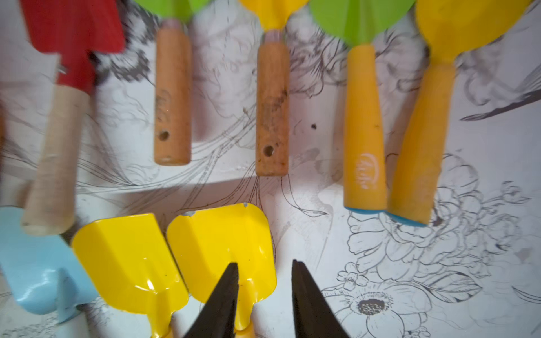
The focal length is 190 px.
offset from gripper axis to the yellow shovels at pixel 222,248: left: 0.03 meters / down: 0.03 meters
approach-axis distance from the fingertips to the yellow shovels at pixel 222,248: 0.04 meters
